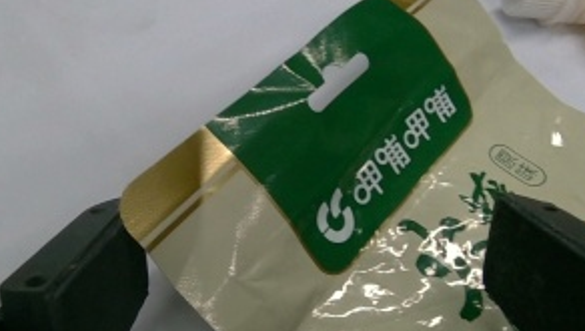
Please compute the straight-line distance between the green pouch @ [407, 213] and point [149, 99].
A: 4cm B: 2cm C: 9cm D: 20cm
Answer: C
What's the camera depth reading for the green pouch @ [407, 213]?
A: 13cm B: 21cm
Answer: A
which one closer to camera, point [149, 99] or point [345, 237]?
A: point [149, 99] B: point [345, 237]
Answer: B
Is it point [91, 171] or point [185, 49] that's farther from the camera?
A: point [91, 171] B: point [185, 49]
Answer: B
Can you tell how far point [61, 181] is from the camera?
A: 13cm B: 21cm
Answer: A
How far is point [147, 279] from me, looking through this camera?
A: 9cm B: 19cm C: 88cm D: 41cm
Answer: A
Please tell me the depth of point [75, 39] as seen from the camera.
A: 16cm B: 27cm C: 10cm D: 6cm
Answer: A
